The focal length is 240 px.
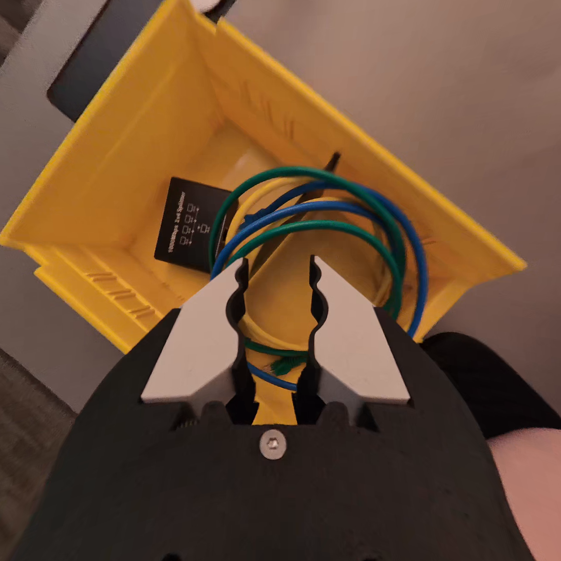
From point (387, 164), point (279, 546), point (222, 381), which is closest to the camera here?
point (279, 546)

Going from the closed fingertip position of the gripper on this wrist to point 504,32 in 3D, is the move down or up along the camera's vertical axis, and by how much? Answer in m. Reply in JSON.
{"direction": "up", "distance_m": 0.226}

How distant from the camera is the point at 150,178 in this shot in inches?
9.05

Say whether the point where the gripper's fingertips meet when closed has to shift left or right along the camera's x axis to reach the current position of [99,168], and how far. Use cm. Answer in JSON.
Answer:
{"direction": "left", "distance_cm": 14.2}

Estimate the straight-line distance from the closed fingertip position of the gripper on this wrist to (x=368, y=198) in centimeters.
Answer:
7.3

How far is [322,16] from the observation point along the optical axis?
24.1 centimetres

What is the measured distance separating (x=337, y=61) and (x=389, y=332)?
29.1 centimetres

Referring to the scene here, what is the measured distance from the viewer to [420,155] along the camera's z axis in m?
0.239

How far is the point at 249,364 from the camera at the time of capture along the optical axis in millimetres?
194

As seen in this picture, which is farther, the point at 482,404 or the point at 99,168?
the point at 482,404

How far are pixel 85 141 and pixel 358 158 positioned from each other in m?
0.192

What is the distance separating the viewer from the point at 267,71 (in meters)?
0.153

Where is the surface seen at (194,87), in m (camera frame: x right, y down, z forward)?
(-0.074, -0.165, 0.201)

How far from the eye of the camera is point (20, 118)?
270mm

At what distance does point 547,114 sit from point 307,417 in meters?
0.370

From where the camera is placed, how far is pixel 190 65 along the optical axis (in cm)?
18.7

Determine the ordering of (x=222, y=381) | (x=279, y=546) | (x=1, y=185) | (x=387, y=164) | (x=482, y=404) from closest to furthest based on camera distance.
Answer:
(x=279, y=546)
(x=222, y=381)
(x=387, y=164)
(x=482, y=404)
(x=1, y=185)

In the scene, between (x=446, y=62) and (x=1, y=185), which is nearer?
(x=446, y=62)

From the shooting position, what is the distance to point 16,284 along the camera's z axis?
0.279m

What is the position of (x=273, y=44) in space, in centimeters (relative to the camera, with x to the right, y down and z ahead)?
(-0.8, -24.7, 24.6)

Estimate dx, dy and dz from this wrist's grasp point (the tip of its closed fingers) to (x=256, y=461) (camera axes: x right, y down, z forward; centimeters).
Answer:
(-0.4, 5.1, -10.5)

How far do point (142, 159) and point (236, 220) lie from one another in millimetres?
118

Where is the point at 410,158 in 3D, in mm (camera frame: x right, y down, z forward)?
(132, -124, 240)

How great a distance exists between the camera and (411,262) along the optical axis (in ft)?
0.719

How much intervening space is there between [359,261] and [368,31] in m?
0.233
